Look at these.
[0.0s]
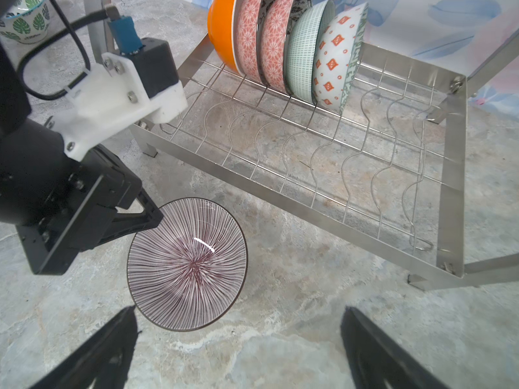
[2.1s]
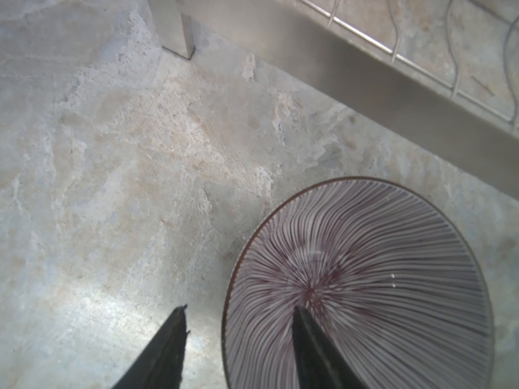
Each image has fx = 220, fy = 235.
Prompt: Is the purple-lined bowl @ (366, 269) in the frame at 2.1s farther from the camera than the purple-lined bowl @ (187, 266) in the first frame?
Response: Nope

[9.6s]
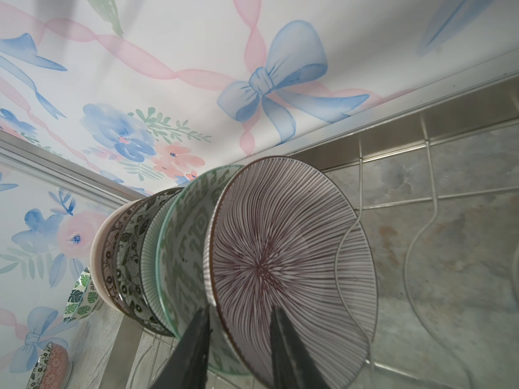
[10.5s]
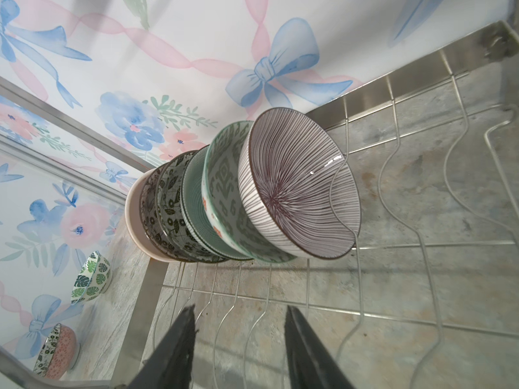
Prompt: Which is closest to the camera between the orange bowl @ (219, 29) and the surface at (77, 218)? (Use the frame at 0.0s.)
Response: The surface at (77, 218)

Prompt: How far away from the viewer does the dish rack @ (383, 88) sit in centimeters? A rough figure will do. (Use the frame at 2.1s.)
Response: About 10 cm

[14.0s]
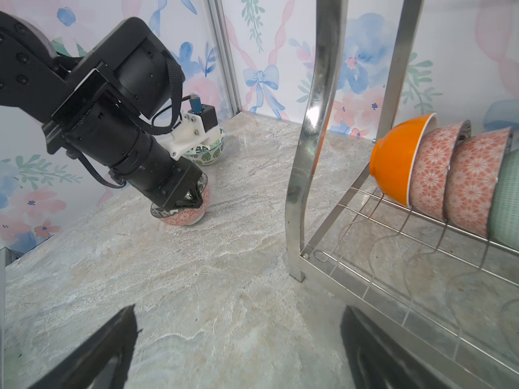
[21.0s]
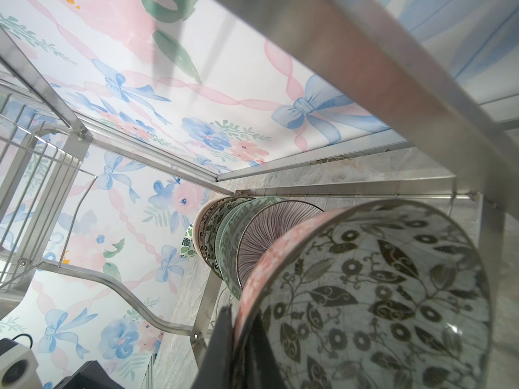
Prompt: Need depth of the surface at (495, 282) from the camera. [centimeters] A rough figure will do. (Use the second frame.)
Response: About 17 cm

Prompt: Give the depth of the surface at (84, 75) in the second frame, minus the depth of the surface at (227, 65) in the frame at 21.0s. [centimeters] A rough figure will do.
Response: -16 cm

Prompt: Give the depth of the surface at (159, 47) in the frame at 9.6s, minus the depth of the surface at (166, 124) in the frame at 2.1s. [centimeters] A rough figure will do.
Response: 10 cm

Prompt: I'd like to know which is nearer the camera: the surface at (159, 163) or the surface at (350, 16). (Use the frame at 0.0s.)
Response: The surface at (350, 16)

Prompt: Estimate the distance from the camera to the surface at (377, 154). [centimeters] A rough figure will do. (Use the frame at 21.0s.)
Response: About 28 cm

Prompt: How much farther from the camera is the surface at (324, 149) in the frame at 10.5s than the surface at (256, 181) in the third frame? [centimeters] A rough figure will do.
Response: 7 cm

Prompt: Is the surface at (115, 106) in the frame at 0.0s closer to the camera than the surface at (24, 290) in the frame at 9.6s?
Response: Yep

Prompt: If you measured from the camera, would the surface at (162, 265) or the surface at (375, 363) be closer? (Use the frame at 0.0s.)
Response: The surface at (375, 363)

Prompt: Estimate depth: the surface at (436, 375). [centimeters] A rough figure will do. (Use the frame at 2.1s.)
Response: About 11 cm

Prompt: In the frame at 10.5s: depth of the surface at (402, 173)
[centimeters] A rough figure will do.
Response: About 21 cm

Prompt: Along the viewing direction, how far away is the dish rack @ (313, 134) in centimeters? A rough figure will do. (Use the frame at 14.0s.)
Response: About 20 cm

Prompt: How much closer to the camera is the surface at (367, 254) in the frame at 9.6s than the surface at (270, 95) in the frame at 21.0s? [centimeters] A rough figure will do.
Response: 17 cm

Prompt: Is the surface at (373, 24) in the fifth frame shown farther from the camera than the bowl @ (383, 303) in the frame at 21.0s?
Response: Yep

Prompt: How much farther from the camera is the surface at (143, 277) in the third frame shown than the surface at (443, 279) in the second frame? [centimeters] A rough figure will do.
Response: 2 cm

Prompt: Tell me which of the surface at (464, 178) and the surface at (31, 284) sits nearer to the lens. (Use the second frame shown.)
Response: The surface at (31, 284)

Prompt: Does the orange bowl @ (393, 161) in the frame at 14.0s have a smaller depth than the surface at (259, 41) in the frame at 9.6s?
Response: Nope

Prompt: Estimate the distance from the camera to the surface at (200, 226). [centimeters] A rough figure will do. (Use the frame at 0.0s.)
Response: About 24 cm

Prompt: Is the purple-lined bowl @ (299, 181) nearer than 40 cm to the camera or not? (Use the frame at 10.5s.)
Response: Yep

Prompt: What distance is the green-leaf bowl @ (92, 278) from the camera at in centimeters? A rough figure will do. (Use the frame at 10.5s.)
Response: About 47 cm

